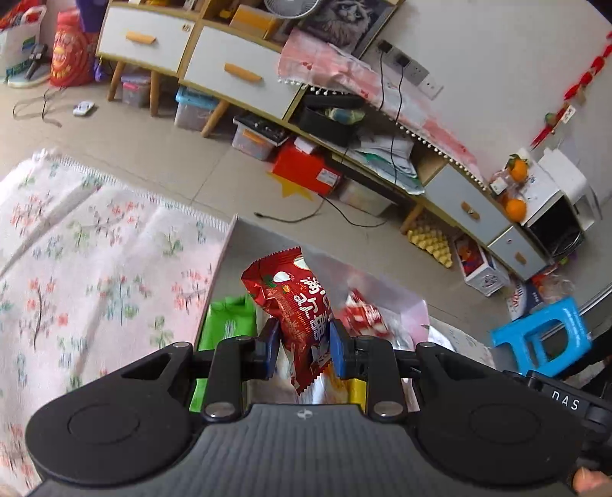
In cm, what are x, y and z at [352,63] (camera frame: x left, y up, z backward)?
(-15.4, 61.0, -72.1)

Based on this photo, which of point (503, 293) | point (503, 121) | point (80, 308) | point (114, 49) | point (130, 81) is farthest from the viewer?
point (503, 293)

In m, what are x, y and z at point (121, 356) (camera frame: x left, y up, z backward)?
(0.136, -0.072, -0.172)

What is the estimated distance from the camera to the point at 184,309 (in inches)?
8.74

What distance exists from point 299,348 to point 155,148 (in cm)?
87.8

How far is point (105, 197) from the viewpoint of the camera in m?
0.234

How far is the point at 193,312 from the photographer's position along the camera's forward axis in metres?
0.225

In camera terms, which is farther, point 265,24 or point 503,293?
point 503,293

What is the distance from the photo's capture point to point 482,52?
72.3 cm

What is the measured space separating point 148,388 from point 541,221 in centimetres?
138.6

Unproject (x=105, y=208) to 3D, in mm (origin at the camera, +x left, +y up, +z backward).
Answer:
(196, 51, -230)

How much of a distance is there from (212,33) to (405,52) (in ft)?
2.255

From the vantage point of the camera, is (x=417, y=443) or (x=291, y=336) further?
(x=291, y=336)

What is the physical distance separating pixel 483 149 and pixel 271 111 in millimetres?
953

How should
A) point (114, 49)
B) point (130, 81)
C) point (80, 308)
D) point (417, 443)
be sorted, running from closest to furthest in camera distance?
1. point (417, 443)
2. point (80, 308)
3. point (114, 49)
4. point (130, 81)

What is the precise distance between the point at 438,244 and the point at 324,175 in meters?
0.656

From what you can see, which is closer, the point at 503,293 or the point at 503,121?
the point at 503,121

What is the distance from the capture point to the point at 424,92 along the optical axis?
36.07 inches

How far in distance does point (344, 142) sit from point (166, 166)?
21.87 inches

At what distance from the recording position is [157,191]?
0.687 meters

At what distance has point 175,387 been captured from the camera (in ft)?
0.230

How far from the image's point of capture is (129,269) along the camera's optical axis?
0.696ft

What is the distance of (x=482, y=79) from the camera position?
80.7cm
